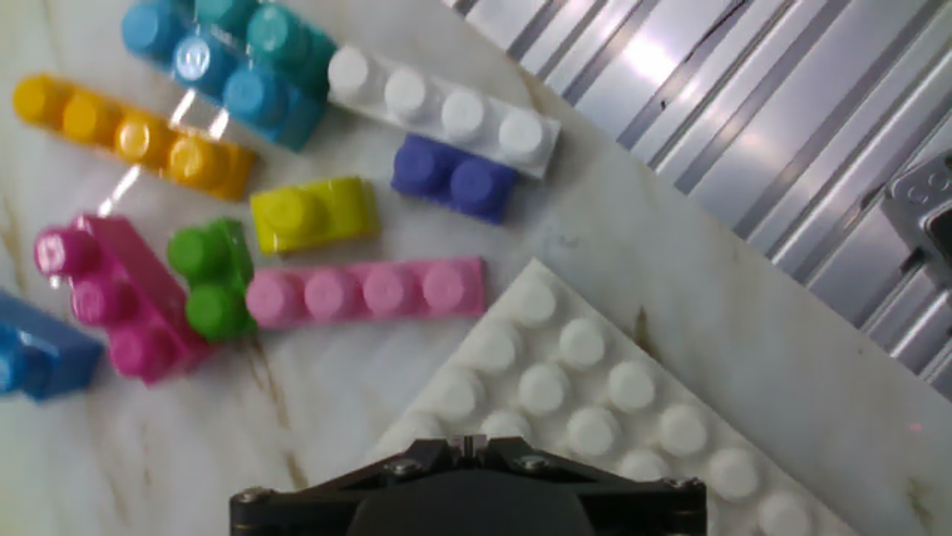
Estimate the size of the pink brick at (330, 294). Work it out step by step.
Physical size ≈ 12.4 cm
Endpoints: (246, 300), (482, 285)
Size in pixels = sqrt((482 - 246)^2 + (300 - 285)^2) = 236 px
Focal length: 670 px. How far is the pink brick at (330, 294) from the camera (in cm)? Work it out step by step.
Distance from the camera = focal length * physical size / size in pixels = 670 * 12.4 / 236 = 35.2 cm
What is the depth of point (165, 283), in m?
0.382
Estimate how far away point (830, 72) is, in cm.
36.4
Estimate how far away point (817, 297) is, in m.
0.364
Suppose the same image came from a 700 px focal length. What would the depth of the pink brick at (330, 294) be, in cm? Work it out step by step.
Distance from the camera = focal length * physical size / size in pixels = 700 * 12.4 / 236 = 36.8 cm
